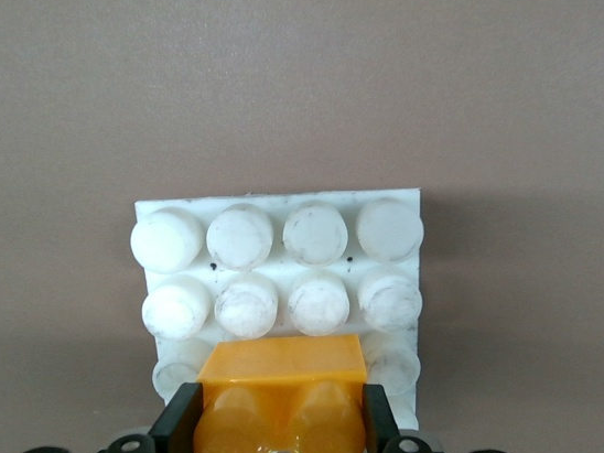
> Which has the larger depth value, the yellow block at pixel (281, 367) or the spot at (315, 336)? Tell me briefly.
The spot at (315, 336).
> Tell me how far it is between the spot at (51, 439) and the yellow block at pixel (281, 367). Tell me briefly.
Roughly 15.9 centimetres in a straight line.
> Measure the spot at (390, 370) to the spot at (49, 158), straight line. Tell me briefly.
18.2 centimetres
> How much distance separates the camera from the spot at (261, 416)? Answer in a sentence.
That's 13.8 centimetres.
